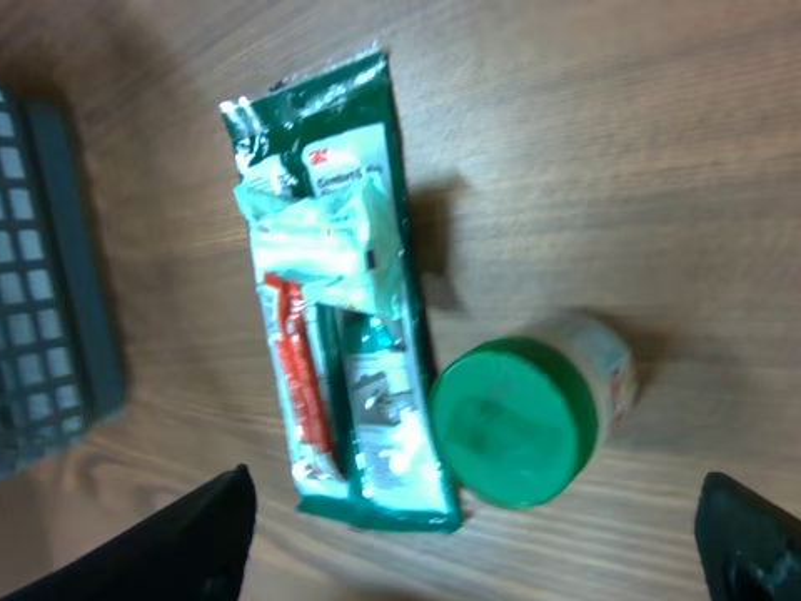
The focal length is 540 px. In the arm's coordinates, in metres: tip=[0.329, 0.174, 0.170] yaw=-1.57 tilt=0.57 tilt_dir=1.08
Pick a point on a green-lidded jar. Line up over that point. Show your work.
Green-lidded jar: pixel (531, 399)
Spot straight below the gripper: (670, 317)
Error right in the picture ≈ -0.034 m
Error up in the picture ≈ -0.020 m
Picture right, in the arm's axes = (cos(yaw), sin(yaw)) = (cos(-1.57), sin(-1.57)) = (0.001, -1.000)
Picture up, in the arm's axes = (-sin(yaw), cos(yaw)) = (1.000, 0.001)
Move = error right * picture right + error up * picture up = -0.034 * (0.001, -1.000) + (-0.020) * (1.000, 0.001) = (-0.020, 0.034) m
Goal = tip + move = (0.329, 0.174) + (-0.020, 0.034) = (0.309, 0.208) m
Length of the move = sqrt((-0.020)^2 + 0.034^2) = 0.039 m
Already lined up (within 0.02 m)? 0.039 >= 0.02, so no
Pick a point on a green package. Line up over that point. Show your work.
Green package: pixel (316, 132)
Spot straight below the gripper: (670, 317)
Error right in the picture ≈ -0.216 m
Error up in the picture ≈ 0.095 m
Picture right, in the arm's axes = (cos(yaw), sin(yaw)) = (cos(-1.57), sin(-1.57)) = (0.001, -1.000)
Picture up, in the arm's axes = (-sin(yaw), cos(yaw)) = (1.000, 0.001)
Move = error right * picture right + error up * picture up = -0.216 * (0.001, -1.000) + 0.095 * (1.000, 0.001) = (0.095, 0.216) m
Goal = tip + move = (0.329, 0.174) + (0.095, 0.216) = (0.424, 0.390) m
Length of the move = sqrt(0.095^2 + 0.216^2) = 0.236 m
Already lined up (within 0.02 m)? 0.236 >= 0.02, so no
